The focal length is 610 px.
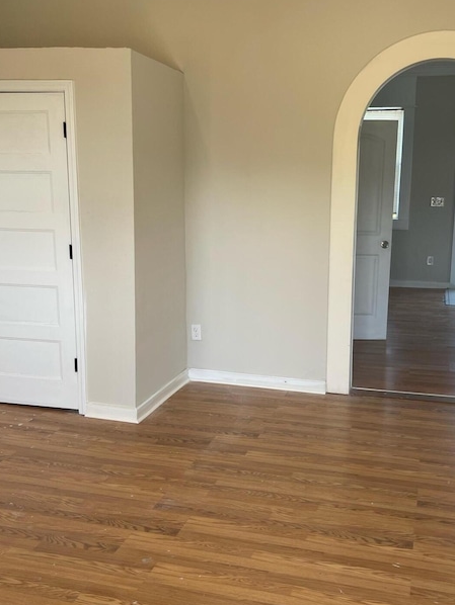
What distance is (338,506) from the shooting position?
2724mm

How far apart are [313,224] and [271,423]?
4.30 ft

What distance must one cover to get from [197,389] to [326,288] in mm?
1135

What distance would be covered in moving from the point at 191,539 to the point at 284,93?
2.72 meters

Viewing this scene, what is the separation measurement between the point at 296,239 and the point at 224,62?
4.09 ft

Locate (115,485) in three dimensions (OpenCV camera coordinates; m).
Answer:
(-0.54, 0.88, 2.95)

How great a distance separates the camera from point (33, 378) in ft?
12.7

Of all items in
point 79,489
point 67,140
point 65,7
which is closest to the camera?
point 79,489

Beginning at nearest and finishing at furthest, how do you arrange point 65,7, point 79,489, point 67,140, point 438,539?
point 438,539 → point 79,489 → point 67,140 → point 65,7

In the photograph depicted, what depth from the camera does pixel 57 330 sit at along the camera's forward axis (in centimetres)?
377

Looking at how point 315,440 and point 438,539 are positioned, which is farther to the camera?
point 315,440

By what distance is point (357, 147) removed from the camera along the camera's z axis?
377 cm

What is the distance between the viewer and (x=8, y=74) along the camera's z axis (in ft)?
11.5

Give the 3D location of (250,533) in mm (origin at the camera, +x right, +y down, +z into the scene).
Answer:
(98, 958, 2528)

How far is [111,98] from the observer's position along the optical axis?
339cm

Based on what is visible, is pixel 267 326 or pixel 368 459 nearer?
pixel 368 459

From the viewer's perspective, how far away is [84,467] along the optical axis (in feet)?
10.3

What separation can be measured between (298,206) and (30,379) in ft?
6.69

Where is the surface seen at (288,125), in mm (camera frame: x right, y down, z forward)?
(394, -1144, 3876)

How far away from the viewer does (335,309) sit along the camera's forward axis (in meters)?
3.99

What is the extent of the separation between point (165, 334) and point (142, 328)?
35 centimetres

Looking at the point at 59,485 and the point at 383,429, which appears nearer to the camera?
the point at 59,485

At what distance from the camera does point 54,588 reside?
2.22 metres
